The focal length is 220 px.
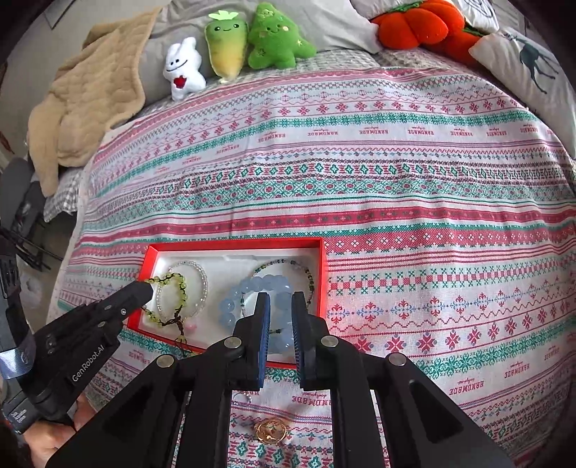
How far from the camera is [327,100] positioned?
283 mm

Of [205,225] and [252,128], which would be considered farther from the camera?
[252,128]

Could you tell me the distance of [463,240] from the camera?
16.9cm

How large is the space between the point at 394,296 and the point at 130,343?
0.993 feet

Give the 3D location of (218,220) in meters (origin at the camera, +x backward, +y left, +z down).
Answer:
(-0.257, 0.076, -0.027)

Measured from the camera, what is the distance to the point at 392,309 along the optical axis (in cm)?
16.9

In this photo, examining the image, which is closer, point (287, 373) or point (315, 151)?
point (287, 373)

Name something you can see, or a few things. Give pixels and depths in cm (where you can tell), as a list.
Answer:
- orange pumpkin cushion (413, 25)
- beige blanket (83, 107)
- green bead bracelet (169, 279)
- red box (234, 243): 18.6 cm
- pale blue bead bracelet (230, 313)
- small gold ornament (270, 430): 14.7 cm

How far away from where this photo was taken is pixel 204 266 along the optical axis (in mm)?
199

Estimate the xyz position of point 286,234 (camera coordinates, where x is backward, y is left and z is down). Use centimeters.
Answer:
(-22.8, -0.5, -0.9)

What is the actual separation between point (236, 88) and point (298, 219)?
31.7 cm

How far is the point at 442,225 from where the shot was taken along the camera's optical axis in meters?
0.179

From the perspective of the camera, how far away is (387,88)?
0.259 meters

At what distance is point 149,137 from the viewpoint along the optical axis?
0.382 m

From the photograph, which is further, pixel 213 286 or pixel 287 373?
pixel 213 286

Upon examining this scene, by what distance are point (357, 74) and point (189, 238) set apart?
0.376 meters

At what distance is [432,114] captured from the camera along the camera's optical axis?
9.04 inches

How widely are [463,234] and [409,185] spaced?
0.080 metres
